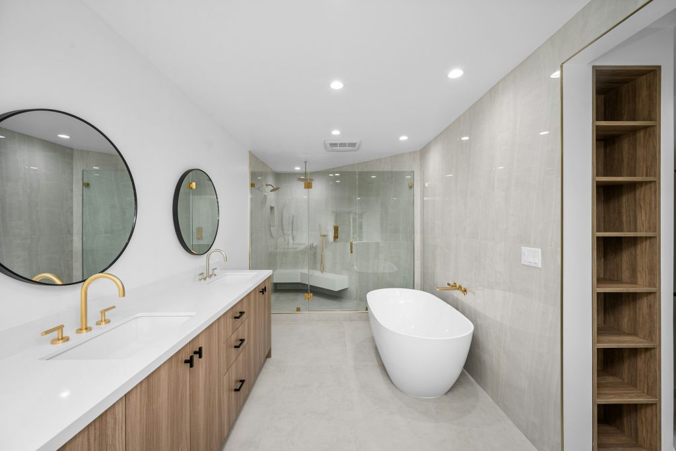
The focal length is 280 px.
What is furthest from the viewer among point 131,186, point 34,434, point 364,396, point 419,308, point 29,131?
point 419,308

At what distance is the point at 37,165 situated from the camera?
1166 mm

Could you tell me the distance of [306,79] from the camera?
6.78 ft

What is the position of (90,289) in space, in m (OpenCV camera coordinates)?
(-1.25, 0.33, 1.42)

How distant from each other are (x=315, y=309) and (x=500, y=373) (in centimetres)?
259

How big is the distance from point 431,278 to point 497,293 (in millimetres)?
1497

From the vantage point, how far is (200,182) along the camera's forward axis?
2.50m

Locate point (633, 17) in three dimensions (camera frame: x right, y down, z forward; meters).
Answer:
(1.30, -0.91, 1.23)

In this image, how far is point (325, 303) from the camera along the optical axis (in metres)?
4.20

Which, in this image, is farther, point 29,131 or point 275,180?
point 275,180

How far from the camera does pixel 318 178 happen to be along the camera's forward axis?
4.27 metres

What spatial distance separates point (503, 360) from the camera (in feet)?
6.84

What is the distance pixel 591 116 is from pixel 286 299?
152 inches

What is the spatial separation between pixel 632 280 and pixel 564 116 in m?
1.04

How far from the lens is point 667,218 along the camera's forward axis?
1514 mm

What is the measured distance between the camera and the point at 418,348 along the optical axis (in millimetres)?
2105

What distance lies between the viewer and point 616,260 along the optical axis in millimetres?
1725

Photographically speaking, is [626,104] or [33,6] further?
[626,104]

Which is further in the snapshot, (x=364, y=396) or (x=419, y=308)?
(x=419, y=308)

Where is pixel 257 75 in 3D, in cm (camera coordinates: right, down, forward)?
(-58, -107, 201)

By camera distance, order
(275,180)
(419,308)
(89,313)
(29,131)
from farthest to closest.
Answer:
(275,180) > (419,308) > (89,313) > (29,131)

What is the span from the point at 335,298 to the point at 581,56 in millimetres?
3628

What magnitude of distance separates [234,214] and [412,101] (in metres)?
2.32
